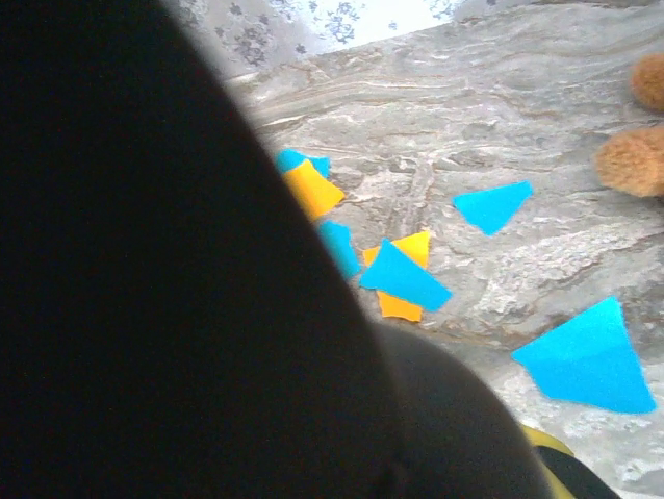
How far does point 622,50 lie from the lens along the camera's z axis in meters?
0.398

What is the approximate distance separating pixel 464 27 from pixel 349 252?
1.070ft

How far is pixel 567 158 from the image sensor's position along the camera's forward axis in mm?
348

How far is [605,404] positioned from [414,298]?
13.7 centimetres

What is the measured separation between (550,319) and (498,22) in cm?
36.5

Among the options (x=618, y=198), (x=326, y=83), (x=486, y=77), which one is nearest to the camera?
(x=618, y=198)

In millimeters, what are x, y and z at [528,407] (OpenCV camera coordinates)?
(126, 101, 258)

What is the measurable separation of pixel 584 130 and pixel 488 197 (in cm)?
11.1

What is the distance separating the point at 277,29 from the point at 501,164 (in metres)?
0.312

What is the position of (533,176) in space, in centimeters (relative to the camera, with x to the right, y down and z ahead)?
(17.3, -6.3, 34.7)

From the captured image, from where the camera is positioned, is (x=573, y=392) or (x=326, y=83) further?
(x=326, y=83)

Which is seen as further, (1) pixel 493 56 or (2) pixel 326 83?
(2) pixel 326 83

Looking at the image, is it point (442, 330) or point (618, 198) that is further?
point (618, 198)

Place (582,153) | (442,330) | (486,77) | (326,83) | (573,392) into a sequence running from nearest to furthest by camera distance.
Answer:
(573,392)
(442,330)
(582,153)
(486,77)
(326,83)

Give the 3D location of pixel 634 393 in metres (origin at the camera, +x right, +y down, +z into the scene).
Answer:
(0.187, 0.089, 0.248)

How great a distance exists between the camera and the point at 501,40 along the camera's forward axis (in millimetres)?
449

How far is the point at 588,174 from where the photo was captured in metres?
0.335

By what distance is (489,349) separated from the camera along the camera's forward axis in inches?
11.09

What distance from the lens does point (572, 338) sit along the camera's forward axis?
271 millimetres

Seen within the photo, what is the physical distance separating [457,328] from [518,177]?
149mm

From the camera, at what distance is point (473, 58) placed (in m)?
0.444

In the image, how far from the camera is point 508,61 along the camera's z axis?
42.8 centimetres

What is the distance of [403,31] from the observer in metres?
0.495
